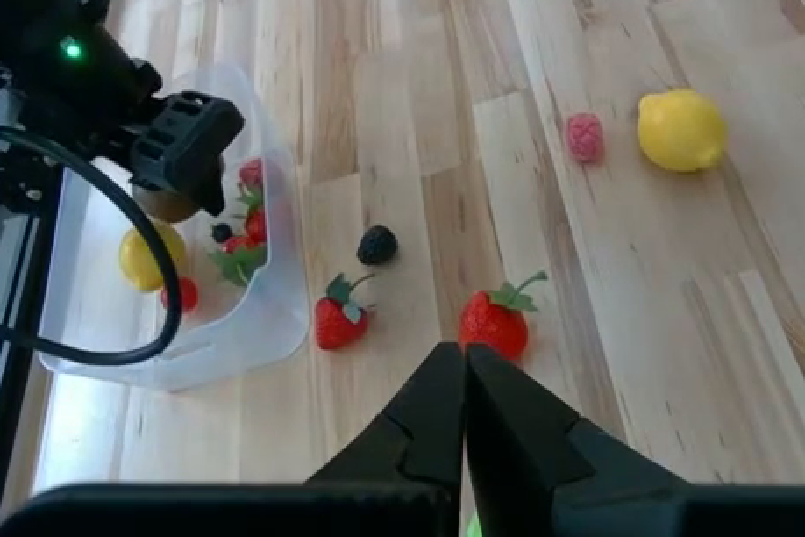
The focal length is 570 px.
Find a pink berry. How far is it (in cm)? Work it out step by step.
Location: (584, 127)
Edge pixels: (582, 113), (587, 162)
Size in the image = √((587 − 582)² + (162 − 113)²) = 49 px
Physical size ≈ 3.0 cm
Distance = focal length × physical size / size in the image = 570 × 3.0 / 49 = 34.9 cm
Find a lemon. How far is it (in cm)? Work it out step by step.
Location: (683, 128)
Edge pixels: (639, 130), (725, 130)
Size in the image = 725 − 639 = 86 px
Physical size ≈ 4.6 cm
Distance = focal length × physical size / size in the image = 570 × 4.6 / 86 = 30.5 cm
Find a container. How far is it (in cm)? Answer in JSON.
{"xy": [246, 327], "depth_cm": 32.2}
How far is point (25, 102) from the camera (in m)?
0.27
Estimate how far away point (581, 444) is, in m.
0.07
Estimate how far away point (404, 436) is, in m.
0.07
